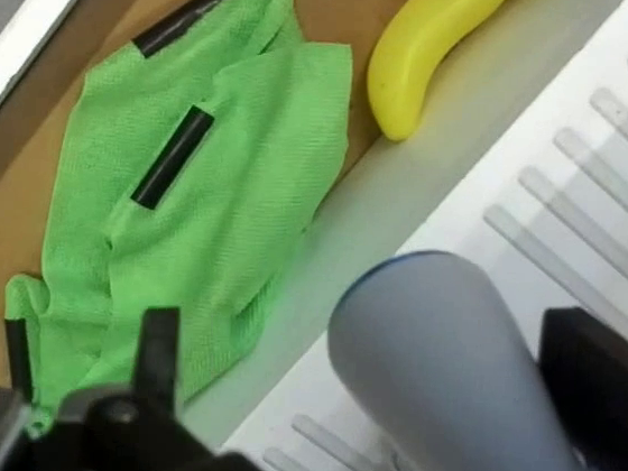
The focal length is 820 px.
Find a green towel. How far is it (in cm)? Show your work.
Location: (208, 200)
Opposite edges: (60, 153), (289, 265)
Apparent size = √((289 − 60)² + (265 − 153)²) = 255 px
Real size ≈ 11.3 cm
Distance = focal length × real size ÷ apparent size = 820 × 11.3 ÷ 255 = 36.3 cm
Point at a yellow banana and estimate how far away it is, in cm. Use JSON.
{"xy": [437, 39], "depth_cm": 35.9}
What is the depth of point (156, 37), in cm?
34.9
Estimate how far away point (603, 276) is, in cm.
31.8
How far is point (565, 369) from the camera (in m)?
0.16
